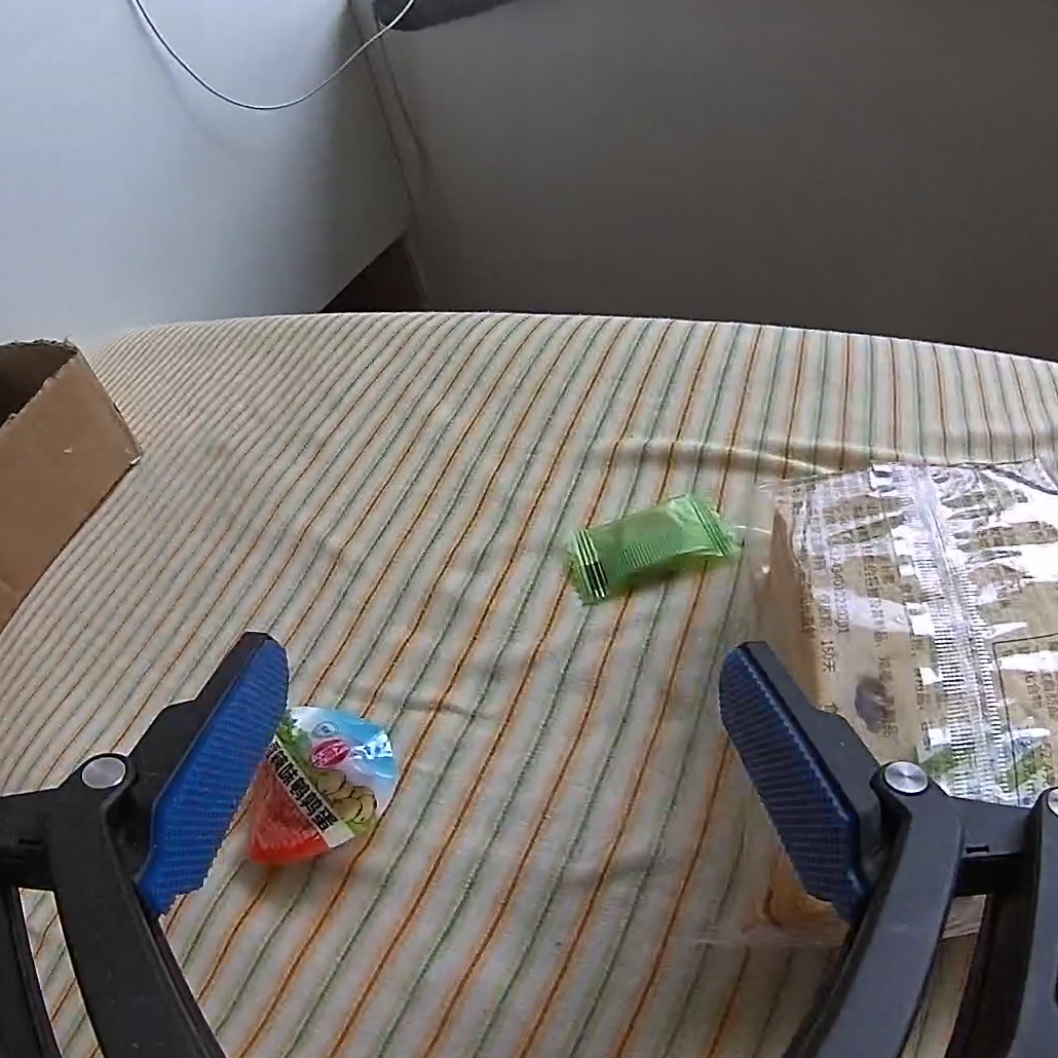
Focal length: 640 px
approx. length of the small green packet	47 mm
